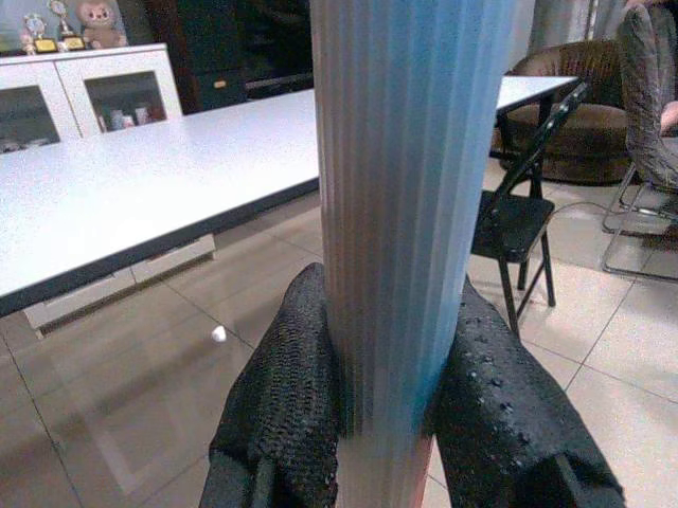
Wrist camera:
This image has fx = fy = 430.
Q1. The spot at pixel [360, 401] and the spot at pixel [206, 213]: which of them is farther from the lens?
A1. My answer is the spot at pixel [206, 213].

Q2. what depth is the spot at pixel [93, 482] at
A2. Maybe 0.928m.

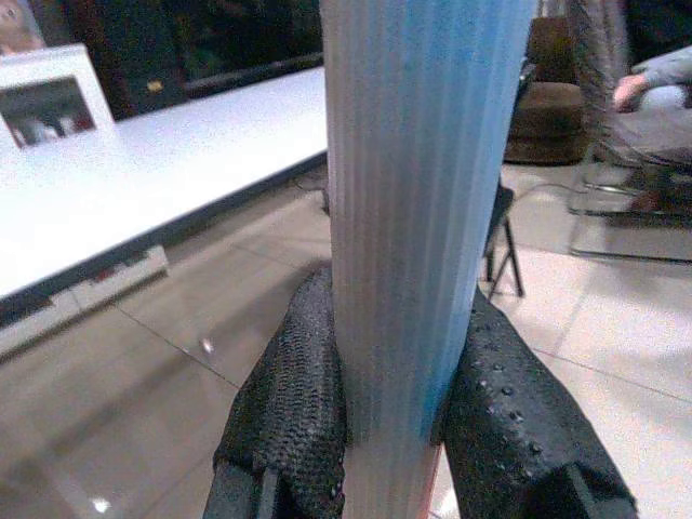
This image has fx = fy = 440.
Q3. The spot at pixel [408, 351] and the spot at pixel [144, 241]: which of them is farther from the lens?
A3. My answer is the spot at pixel [144, 241].

Q4. what depth is the spot at pixel [434, 412] at
A4. Maybe 0.073m.

